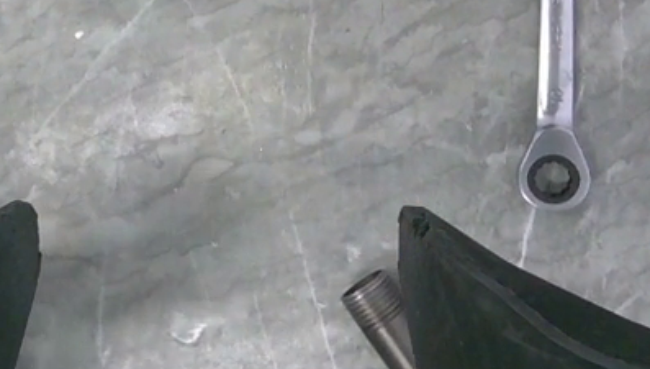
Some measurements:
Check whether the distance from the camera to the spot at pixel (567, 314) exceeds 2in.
Yep
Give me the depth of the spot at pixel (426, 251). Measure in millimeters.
Roughly 126mm
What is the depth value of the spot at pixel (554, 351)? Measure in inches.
Roughly 3in
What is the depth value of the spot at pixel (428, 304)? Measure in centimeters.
Roughly 13cm
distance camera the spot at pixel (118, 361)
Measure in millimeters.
Roughly 291mm
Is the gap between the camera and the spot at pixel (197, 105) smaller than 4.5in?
Nope
